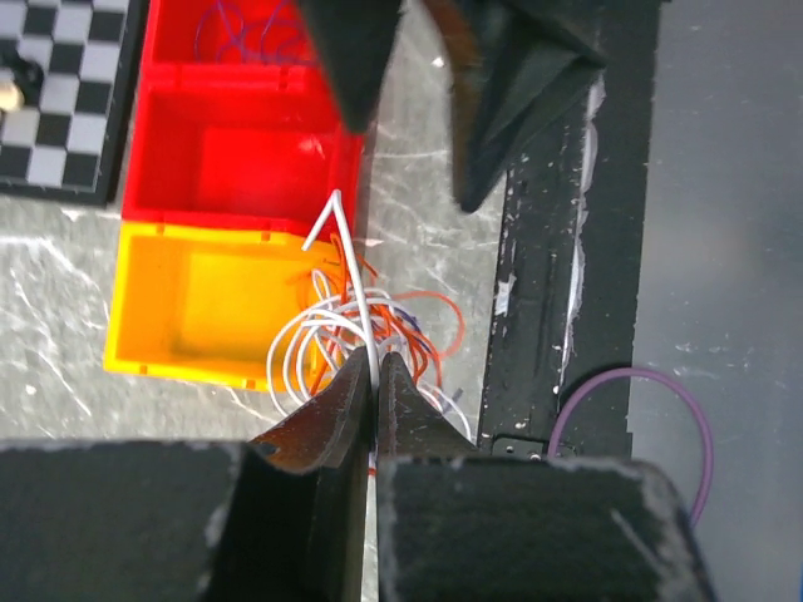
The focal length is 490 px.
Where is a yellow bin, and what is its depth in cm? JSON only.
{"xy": [205, 297], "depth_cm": 46.1}
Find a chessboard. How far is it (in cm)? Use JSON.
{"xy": [63, 143], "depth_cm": 46.7}
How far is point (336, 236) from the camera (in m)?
0.405
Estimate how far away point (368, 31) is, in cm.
23.3
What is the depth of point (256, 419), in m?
0.449
